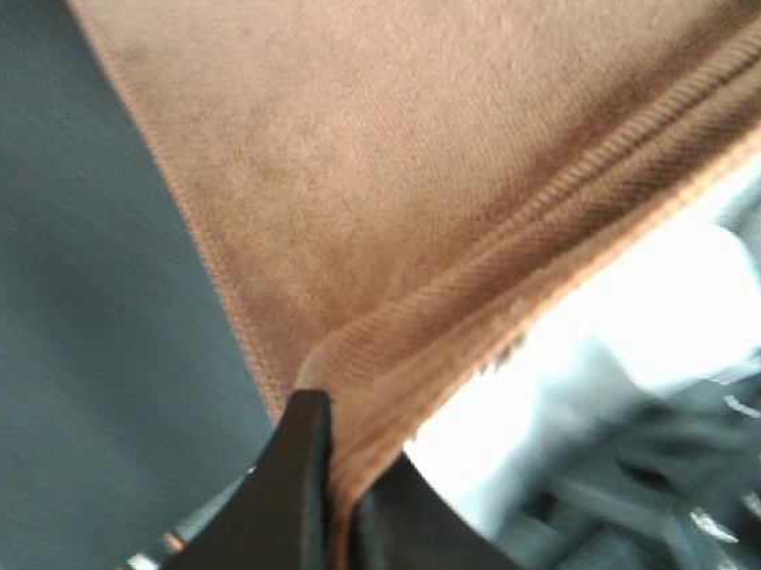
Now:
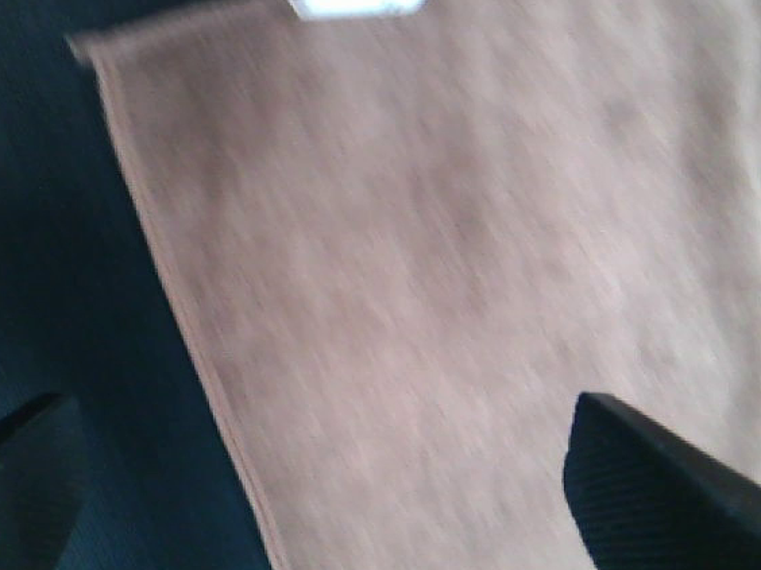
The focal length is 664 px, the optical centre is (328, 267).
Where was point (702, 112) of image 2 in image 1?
out of view
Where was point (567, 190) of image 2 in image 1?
out of view
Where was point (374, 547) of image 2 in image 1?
out of view
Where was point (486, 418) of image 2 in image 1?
out of view
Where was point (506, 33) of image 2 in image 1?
out of view
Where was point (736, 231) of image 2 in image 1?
out of view
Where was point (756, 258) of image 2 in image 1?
out of view
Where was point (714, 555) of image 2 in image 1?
on the gripper
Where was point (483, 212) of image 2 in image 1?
out of view
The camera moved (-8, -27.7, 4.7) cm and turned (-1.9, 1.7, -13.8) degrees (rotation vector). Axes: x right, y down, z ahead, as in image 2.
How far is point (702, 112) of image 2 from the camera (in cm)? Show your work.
Match in image 1: out of view, so can't triangulate
Depth by eye ≈ 19.6 cm
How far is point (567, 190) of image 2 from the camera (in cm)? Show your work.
Match in image 1: out of view, so can't triangulate
Depth by eye ≈ 19.3 cm
